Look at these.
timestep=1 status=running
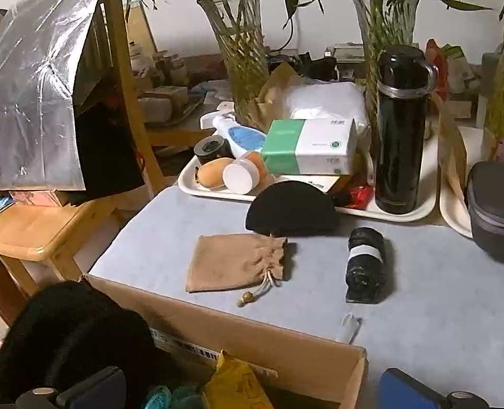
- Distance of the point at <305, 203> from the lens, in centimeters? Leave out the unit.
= 51.9
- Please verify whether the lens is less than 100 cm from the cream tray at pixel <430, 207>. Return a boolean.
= true
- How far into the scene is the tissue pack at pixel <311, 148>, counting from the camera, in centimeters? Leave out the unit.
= 55.3
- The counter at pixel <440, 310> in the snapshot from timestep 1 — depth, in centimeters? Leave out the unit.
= 40.8
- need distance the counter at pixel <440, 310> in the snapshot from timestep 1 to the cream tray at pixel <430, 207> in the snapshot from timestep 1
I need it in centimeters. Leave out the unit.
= 17.0
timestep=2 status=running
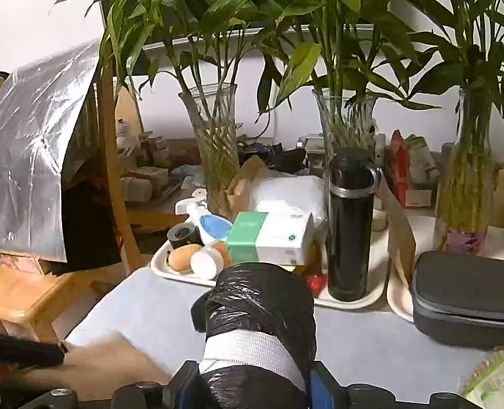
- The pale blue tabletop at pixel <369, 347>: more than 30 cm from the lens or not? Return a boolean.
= true
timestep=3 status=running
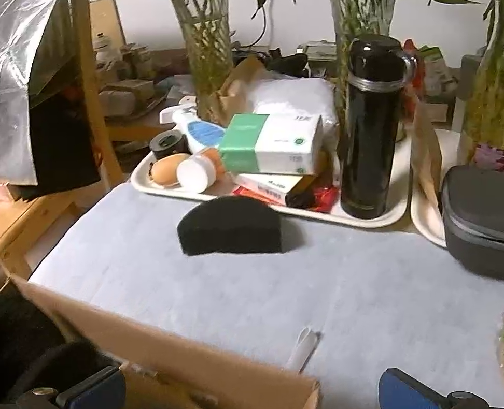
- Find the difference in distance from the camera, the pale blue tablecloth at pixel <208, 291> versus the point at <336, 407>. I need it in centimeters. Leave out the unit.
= 12.5
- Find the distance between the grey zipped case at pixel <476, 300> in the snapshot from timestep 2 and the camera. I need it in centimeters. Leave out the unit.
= 44.6
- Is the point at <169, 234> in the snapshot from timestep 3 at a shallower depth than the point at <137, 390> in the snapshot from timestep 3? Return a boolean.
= false
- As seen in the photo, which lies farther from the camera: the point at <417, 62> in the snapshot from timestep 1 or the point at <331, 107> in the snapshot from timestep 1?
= point at <331, 107> in the snapshot from timestep 1
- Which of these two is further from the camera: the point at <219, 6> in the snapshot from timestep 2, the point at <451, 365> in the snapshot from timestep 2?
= point at <219, 6> in the snapshot from timestep 2
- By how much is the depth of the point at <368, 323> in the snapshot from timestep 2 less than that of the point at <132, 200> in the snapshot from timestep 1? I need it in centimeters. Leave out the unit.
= 39.1
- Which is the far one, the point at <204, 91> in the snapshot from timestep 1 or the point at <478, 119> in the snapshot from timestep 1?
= point at <204, 91> in the snapshot from timestep 1
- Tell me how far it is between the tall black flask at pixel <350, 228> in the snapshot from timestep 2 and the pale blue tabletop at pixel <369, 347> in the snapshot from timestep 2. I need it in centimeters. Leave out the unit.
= 17.1
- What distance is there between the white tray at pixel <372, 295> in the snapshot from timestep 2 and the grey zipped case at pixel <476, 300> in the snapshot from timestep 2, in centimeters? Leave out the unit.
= 17.4
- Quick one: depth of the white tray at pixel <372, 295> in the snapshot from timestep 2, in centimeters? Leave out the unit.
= 57.8
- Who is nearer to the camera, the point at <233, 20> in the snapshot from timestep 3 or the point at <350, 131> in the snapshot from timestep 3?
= point at <350, 131> in the snapshot from timestep 3
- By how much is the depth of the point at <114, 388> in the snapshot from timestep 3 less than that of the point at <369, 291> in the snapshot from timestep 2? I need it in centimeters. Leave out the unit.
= 48.6
